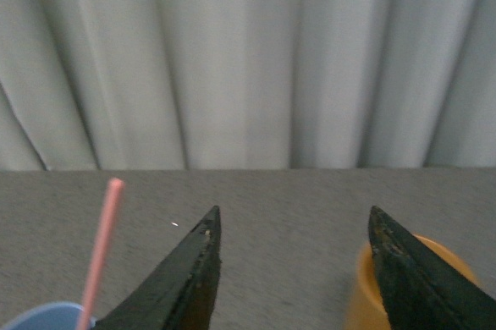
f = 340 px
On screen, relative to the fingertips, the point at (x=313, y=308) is lower.
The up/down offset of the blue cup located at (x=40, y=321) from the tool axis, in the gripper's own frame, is 17 centimetres down.
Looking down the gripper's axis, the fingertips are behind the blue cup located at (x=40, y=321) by 7 centimetres.
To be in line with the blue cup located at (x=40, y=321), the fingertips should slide 17 centimetres to the left.
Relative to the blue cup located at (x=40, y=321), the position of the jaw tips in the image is higher.
